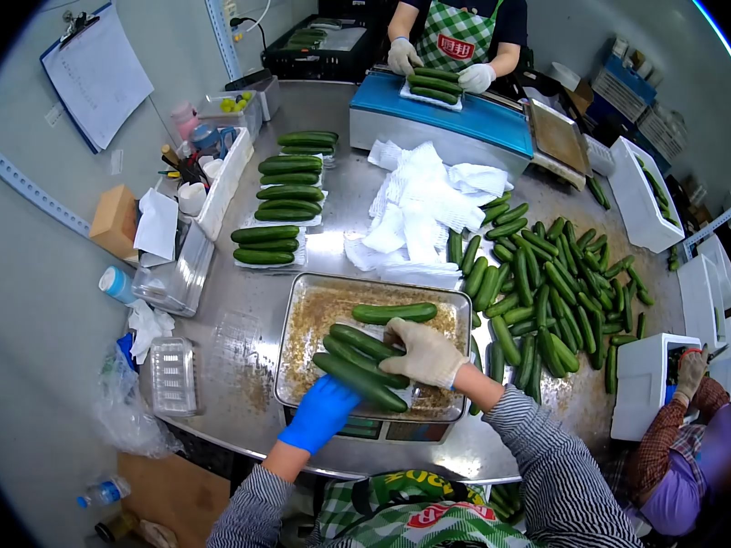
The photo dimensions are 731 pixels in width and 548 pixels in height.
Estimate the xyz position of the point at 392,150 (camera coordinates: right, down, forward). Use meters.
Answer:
(0.072, -0.330, 0.693)

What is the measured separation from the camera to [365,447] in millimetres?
489

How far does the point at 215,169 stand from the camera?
634 millimetres

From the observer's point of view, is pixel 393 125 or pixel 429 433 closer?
pixel 429 433

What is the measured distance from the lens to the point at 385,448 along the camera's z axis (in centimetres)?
50.6

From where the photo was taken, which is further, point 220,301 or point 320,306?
point 220,301

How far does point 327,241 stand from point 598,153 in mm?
1184

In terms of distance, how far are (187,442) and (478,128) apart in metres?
1.101

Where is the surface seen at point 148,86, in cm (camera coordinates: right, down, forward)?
(-53.8, -46.4, 41.0)

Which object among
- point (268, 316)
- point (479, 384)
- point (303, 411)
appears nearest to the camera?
point (479, 384)

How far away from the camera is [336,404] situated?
0.368 metres

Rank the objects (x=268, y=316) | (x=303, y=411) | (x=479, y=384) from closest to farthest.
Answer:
1. (x=479, y=384)
2. (x=303, y=411)
3. (x=268, y=316)

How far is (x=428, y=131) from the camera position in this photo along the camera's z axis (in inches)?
26.03

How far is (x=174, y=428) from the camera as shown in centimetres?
51.9

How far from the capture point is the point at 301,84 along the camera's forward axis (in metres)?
1.042

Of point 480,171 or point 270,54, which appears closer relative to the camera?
point 480,171

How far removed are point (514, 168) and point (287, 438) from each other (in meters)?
0.800

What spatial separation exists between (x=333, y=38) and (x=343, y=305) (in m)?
1.449

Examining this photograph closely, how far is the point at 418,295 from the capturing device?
50.6 cm

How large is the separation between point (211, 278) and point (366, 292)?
414 millimetres

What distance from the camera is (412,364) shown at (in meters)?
0.358

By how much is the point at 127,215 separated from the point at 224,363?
0.403m

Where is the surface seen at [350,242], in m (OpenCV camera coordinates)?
(-0.035, -0.073, 0.643)
